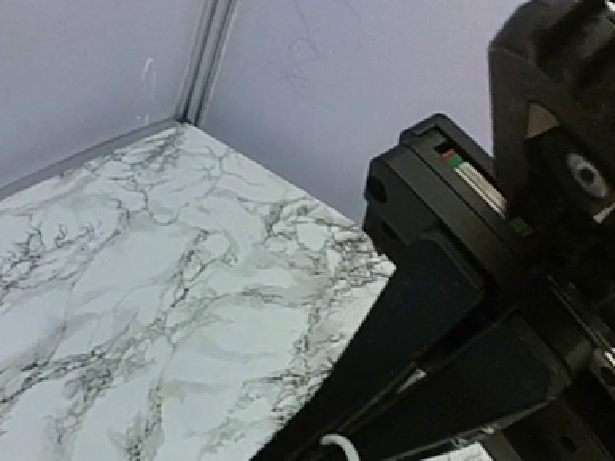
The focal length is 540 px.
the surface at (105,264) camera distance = 0.485 m
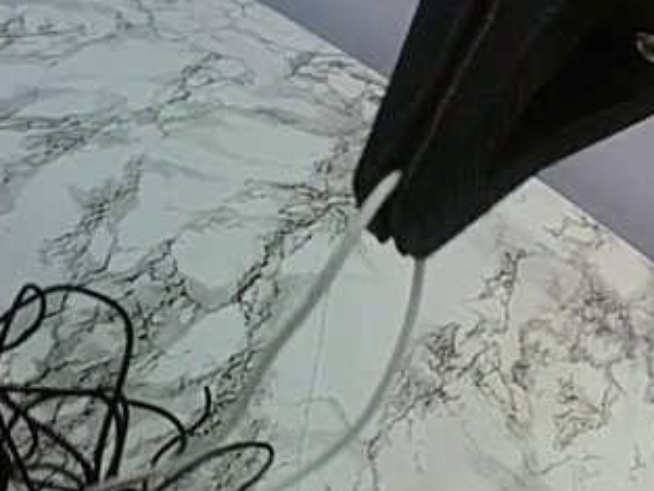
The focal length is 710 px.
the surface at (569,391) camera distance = 0.426 m
